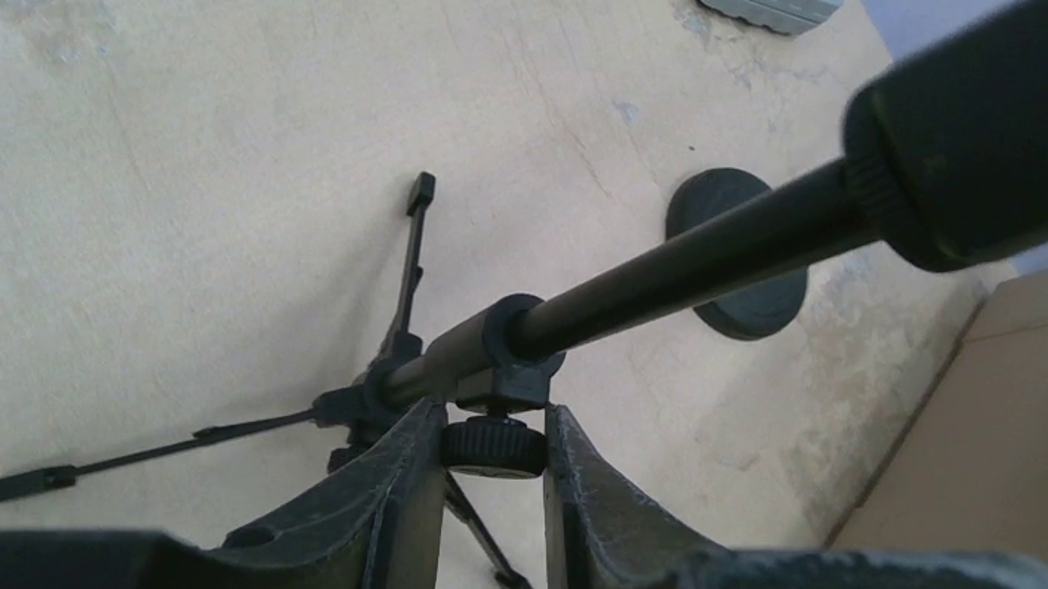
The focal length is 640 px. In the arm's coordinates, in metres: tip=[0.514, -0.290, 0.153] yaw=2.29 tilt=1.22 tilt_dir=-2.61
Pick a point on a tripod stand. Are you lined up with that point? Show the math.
Tripod stand: pixel (339, 409)
Spot straight below the gripper: (496, 414)
Offset right in the image ~ -0.022 m
Offset up in the image ~ 0.011 m
Image right, in the arm's axes = (cos(yaw), sin(yaw)) = (cos(2.29), sin(2.29)) = (-0.659, 0.752)
Image up, in the arm's axes = (-sin(yaw), cos(yaw)) = (-0.752, -0.659)
Move = offset right * image right + offset up * image up = -0.022 * (-0.659, 0.752) + 0.011 * (-0.752, -0.659) = (0.006, -0.024) m
Goal = tip + move = (0.514, -0.290) + (0.006, -0.024) = (0.520, -0.314) m
Length of the move = sqrt(0.006**2 + (-0.024)**2) = 0.025 m
Lined up (within 0.02 m)? 0.025 >= 0.02, so no
